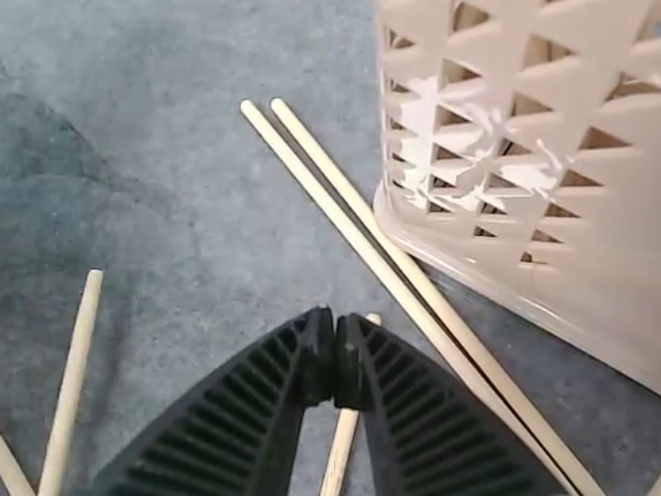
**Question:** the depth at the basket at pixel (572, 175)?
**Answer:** Close to 12.7 centimetres.

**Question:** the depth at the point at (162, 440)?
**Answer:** Close to 9.4 centimetres.

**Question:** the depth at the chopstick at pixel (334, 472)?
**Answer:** Close to 19.4 centimetres.

